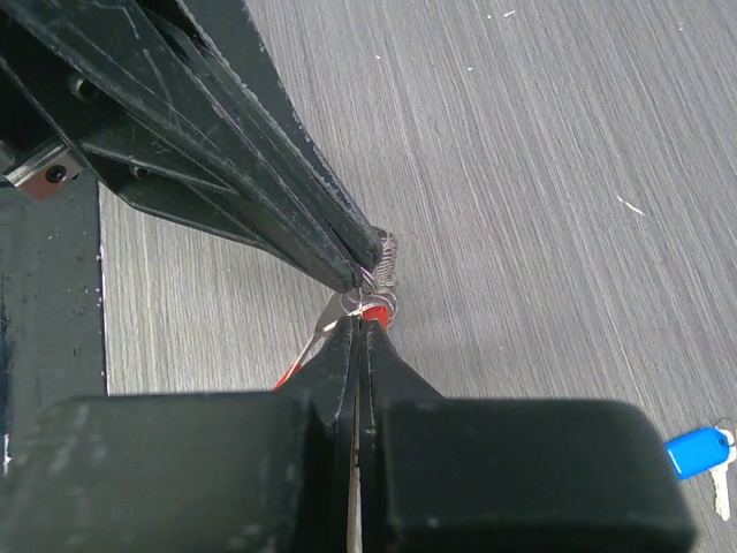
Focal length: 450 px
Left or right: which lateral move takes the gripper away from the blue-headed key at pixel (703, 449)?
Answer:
left
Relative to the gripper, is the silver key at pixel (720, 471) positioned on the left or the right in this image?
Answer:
right
